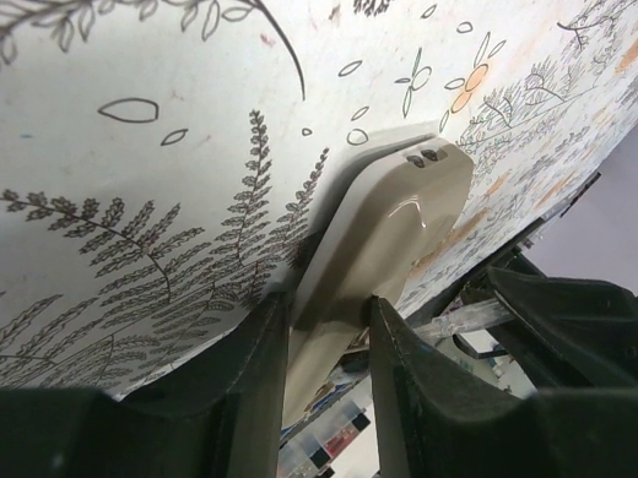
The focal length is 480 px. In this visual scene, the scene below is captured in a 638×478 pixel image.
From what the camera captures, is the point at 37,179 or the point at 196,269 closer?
the point at 37,179

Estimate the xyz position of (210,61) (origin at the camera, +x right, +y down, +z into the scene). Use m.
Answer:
(-0.015, -0.025, 0.068)

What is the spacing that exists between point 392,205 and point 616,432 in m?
0.083

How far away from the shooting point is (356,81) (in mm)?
96

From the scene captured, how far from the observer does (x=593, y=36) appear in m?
0.188

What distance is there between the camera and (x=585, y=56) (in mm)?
202

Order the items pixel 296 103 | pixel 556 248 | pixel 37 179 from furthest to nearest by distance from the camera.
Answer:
1. pixel 556 248
2. pixel 296 103
3. pixel 37 179

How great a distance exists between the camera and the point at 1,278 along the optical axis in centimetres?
6.9

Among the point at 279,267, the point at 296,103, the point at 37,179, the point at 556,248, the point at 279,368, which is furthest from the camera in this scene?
the point at 556,248

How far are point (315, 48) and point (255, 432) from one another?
6.5cm

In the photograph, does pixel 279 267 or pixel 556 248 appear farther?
pixel 556 248

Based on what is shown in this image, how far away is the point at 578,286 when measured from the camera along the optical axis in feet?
0.819

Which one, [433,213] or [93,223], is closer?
[93,223]

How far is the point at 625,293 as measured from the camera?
0.247 meters

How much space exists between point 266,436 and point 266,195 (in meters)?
0.049

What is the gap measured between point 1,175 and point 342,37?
5.6cm

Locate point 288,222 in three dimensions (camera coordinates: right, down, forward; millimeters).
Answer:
(-7, -4, 119)

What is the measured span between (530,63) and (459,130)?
3.4cm

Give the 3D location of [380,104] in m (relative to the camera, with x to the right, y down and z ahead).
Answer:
(0.014, -0.030, 0.109)

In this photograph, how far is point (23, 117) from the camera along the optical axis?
5.5cm

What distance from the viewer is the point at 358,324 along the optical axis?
0.496 ft

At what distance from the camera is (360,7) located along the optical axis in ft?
0.265
